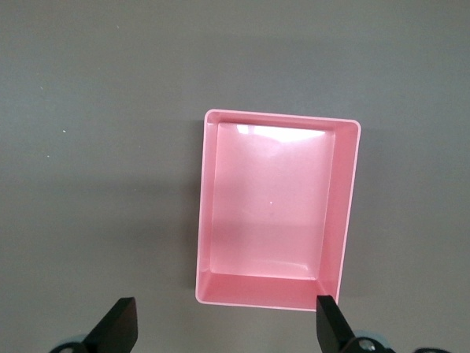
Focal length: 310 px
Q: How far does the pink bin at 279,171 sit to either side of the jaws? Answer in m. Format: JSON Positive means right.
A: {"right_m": 0.08}
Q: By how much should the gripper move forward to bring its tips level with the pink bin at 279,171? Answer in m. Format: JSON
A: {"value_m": 0.42}
